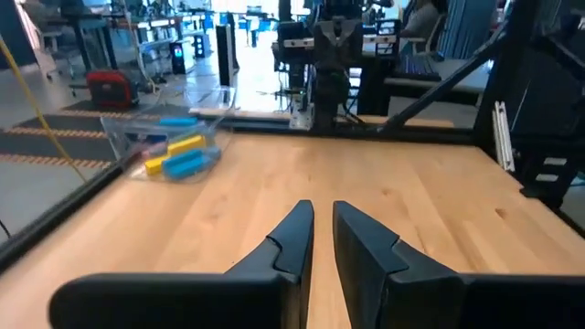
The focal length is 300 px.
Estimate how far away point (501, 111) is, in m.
0.625
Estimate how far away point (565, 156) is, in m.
0.671
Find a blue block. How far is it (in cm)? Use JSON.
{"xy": [179, 172], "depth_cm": 50.8}
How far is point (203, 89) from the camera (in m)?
4.104
